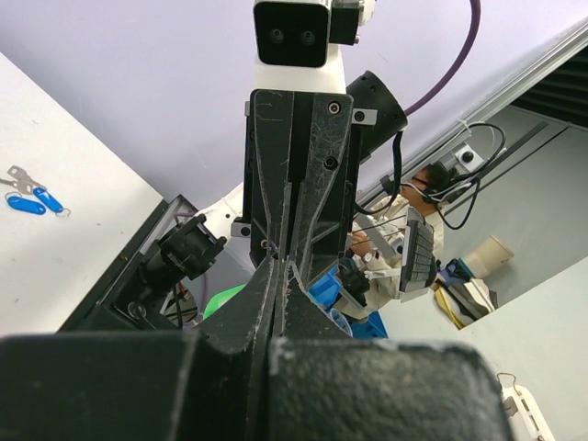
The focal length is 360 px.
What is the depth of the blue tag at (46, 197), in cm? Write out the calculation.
True size ≈ 5.1 cm
Opposite edges: (35, 187), (61, 212)
Apparent size = sqrt((61 - 35)^2 + (212 - 187)^2) = 36 px
Distance = focal length * true size / apparent size = 360 * 5.1 / 36 = 51.0 cm
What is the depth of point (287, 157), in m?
0.194
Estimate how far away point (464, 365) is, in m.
0.032
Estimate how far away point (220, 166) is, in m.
0.830
